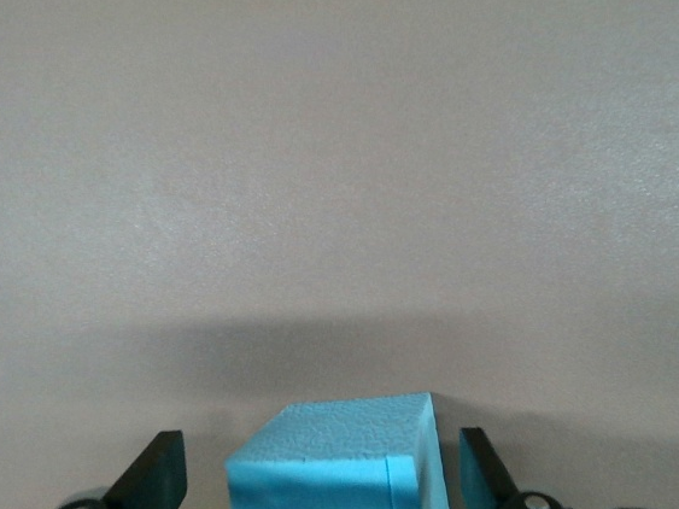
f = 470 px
Is the fingertip distance to the light blue block at (333, 483) shorter than 20 mm? True or false?
=> False
